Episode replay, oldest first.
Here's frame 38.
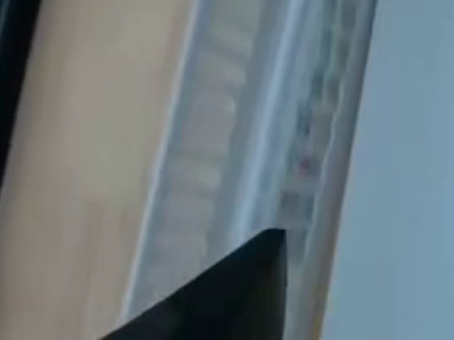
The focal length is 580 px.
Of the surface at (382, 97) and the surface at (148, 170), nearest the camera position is the surface at (382, 97).
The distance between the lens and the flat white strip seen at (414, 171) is 8 inches.
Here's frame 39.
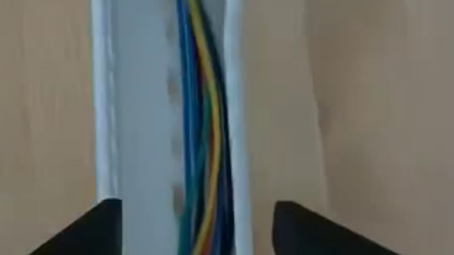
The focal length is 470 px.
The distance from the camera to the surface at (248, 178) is 8 inches.
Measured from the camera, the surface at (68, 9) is 8 inches away.
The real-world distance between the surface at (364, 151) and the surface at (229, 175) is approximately 2 inches.
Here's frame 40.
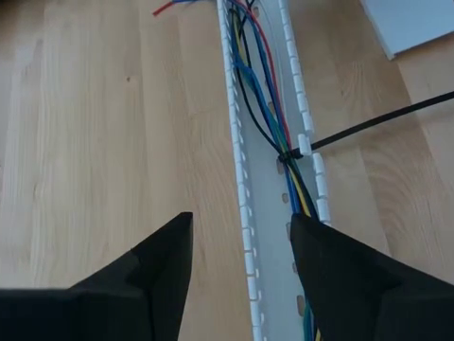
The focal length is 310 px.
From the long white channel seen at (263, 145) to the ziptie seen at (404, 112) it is 4 inches.
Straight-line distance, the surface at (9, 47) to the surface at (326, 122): 15 inches.
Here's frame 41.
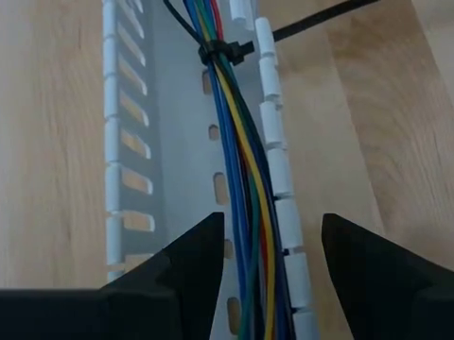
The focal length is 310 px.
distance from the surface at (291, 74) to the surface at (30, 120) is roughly 5 inches
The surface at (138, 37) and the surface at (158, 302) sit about 5 inches from each other.
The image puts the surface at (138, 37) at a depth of 5 inches.
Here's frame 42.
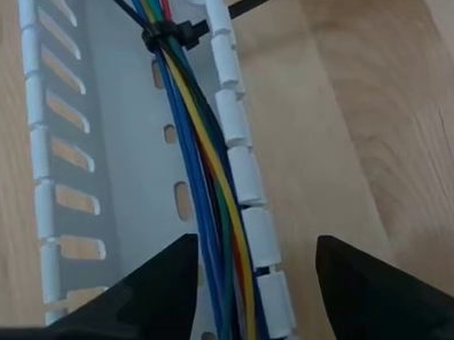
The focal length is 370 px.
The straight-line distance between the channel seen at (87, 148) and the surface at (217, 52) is 2 inches.
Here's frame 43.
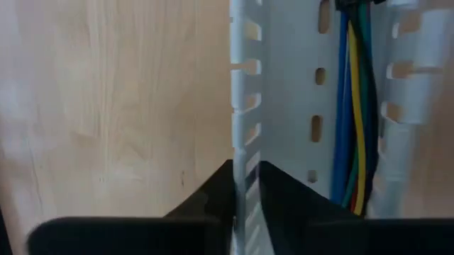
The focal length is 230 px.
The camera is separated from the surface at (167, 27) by 5 inches.
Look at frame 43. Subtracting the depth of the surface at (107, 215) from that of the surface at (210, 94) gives -3 inches.
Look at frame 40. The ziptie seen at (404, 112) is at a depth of 9 inches.
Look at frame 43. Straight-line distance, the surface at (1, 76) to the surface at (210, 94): 9 inches.
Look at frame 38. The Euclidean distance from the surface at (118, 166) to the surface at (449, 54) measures 7 inches.
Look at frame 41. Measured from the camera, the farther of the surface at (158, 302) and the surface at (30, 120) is the surface at (30, 120).
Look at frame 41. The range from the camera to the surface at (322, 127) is 5 inches.
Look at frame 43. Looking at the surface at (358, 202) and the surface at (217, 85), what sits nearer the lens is the surface at (358, 202).
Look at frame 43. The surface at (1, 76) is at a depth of 9 inches.
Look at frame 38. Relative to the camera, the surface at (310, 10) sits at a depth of 8 inches.
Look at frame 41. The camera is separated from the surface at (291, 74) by 5 inches.
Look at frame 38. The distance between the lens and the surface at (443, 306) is 7 inches.
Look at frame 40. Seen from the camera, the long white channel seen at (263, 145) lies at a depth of 10 inches.
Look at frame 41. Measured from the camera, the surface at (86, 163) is 6 inches away.
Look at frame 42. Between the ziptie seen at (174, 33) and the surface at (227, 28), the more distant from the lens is the ziptie seen at (174, 33).
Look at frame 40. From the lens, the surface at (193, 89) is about 11 inches away.
